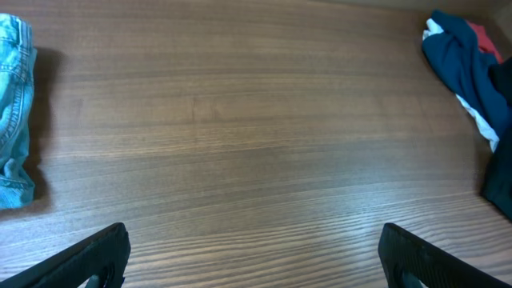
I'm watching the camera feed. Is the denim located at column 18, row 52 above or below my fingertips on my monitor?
above
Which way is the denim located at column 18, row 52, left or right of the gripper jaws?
left
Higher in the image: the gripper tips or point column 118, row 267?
the gripper tips
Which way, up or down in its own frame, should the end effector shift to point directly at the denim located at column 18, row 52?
up
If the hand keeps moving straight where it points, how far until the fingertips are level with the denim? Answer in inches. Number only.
11.2
